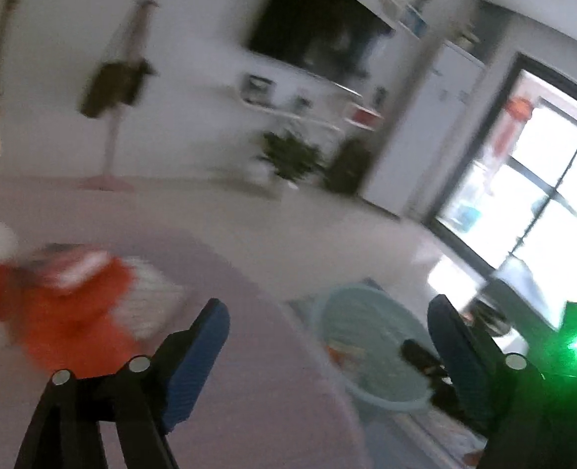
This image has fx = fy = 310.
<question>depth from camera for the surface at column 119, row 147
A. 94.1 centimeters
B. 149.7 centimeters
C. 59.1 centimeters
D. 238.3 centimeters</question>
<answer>B</answer>
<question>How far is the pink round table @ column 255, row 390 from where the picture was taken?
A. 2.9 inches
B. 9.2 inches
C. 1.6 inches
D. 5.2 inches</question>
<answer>B</answer>
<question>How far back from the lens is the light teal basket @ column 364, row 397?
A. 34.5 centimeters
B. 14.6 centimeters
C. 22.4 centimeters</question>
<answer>A</answer>
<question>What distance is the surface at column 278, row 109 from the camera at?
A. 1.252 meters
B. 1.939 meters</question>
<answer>B</answer>
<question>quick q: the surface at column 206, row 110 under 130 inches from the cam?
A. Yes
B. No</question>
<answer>A</answer>
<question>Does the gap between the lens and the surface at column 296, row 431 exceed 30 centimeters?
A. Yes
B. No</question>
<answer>B</answer>
